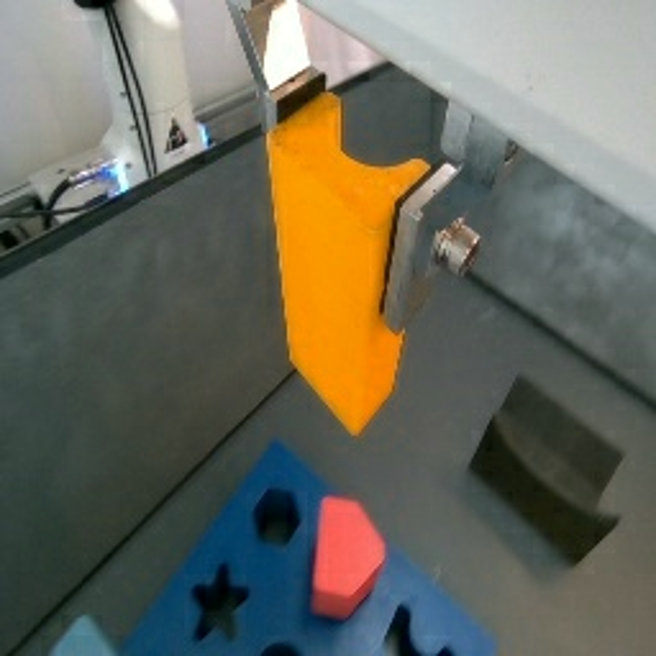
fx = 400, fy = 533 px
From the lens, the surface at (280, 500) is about 38.1 cm away.
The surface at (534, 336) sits 56.2 cm from the camera.
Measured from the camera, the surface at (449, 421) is 48.0 cm away.
